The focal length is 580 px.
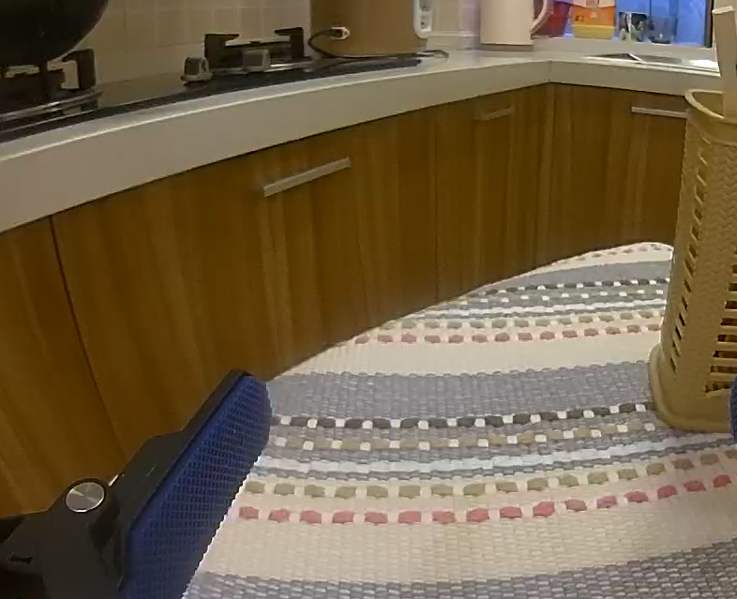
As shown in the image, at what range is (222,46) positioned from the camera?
81.4 cm

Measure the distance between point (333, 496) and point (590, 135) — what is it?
109.7 centimetres

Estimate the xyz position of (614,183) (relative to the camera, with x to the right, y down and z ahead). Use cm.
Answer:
(52.1, -24.4, 113.2)

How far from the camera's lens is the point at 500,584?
18.6 centimetres

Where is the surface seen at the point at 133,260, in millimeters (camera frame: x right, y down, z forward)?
(-210, -28, 483)

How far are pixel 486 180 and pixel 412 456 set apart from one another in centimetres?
84.2

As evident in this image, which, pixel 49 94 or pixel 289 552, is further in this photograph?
pixel 49 94

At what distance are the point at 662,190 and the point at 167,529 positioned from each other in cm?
120.9

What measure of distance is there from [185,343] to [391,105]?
1.282ft

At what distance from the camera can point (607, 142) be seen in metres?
1.103

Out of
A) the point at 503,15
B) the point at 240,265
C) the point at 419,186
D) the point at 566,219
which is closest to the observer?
the point at 240,265

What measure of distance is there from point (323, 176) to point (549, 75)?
27.66 inches

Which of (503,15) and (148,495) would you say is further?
(503,15)

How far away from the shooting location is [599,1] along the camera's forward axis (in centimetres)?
147.8

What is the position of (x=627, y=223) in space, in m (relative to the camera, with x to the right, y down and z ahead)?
(0.557, -0.158, 1.151)

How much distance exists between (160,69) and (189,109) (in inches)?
26.04

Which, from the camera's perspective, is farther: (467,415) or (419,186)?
(419,186)

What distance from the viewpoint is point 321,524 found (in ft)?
0.720

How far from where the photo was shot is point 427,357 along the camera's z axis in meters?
0.312

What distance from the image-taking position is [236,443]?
103 mm

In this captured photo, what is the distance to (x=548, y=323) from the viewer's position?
330 mm

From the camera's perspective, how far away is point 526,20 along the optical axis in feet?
4.692

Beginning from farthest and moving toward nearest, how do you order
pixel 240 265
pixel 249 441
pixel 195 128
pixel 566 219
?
pixel 566 219
pixel 240 265
pixel 195 128
pixel 249 441
